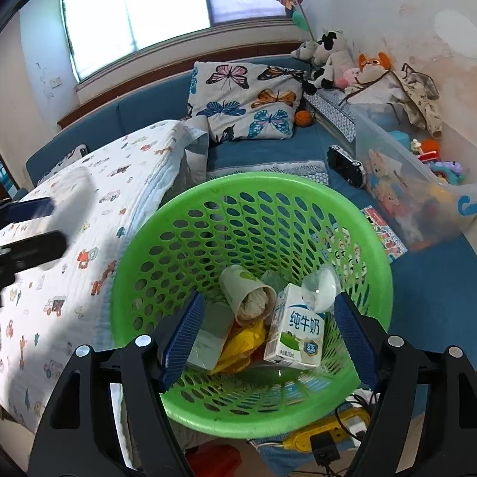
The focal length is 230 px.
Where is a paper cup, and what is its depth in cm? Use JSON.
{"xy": [247, 294], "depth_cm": 29.3}
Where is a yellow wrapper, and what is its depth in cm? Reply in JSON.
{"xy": [238, 345], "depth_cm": 24.2}
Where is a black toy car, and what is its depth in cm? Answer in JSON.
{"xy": [346, 167], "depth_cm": 67.7}
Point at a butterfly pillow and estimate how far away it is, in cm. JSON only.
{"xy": [245, 103], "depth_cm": 95.6}
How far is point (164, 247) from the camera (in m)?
0.253
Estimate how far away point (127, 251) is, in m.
0.212
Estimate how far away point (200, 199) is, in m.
0.266
